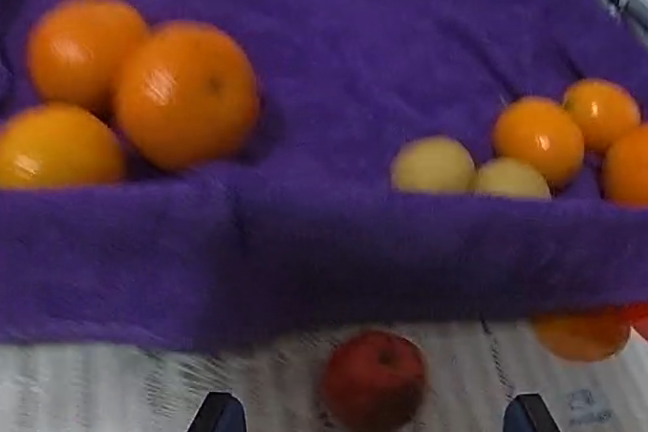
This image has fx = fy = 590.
Relative to the purple towel located at (291, 263), where is the small red fruit located at (374, 382) along the camera's left/right, up/down and forward/back axes? Use inches. Right by 0.7 inches, then down by 1.0 inches, then back by 0.0 inches
Is the small red fruit located at (374, 382) too wide for the fingers, given they open to 0.4 inches? Yes
